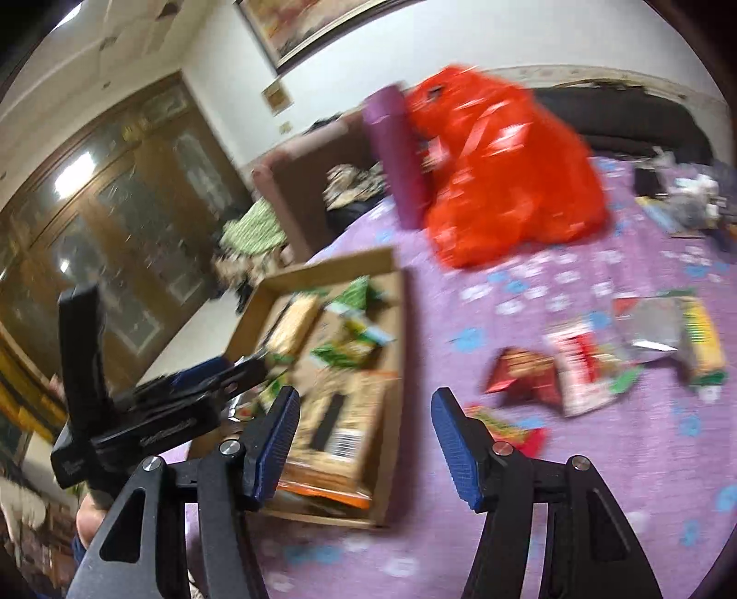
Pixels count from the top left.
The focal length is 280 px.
1. Could you estimate how far point (458, 372) is from the camera (inches)?
8.9 inches
2. Does the camera see point (186, 149) from a shorter distance than point (355, 467)? Return a boolean.
False
3. From the camera, how far is point (147, 194) (inches)?
80.6 inches
4. whether point (350, 312) is farther from the viewer than point (238, 202)
Return a boolean.
False
